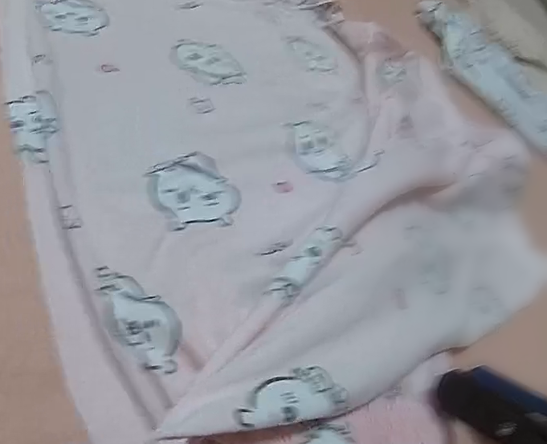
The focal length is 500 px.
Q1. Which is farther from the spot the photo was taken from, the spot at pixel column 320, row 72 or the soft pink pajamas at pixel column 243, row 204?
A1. The spot at pixel column 320, row 72

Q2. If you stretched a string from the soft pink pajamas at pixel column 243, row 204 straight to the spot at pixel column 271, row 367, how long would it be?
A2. 83 mm

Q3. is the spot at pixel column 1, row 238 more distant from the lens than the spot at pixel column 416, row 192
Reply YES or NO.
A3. NO

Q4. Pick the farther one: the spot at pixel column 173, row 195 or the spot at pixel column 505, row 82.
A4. The spot at pixel column 505, row 82

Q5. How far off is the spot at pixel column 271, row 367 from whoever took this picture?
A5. 163 mm

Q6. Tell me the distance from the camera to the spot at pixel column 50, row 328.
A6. 149 mm

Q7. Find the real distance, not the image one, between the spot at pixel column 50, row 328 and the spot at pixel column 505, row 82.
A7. 593 mm

